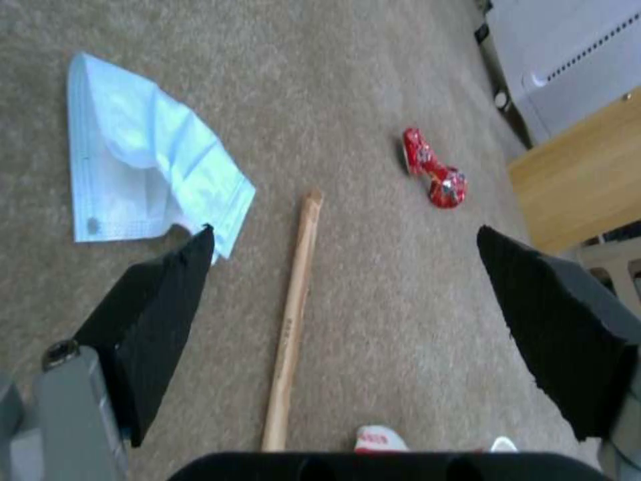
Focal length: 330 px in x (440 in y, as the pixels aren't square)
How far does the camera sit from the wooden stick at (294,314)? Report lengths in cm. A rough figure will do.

Approx. 27 cm.

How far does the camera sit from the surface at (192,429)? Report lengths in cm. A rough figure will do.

Approx. 20 cm.

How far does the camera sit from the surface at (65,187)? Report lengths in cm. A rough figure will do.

Approx. 19 cm.

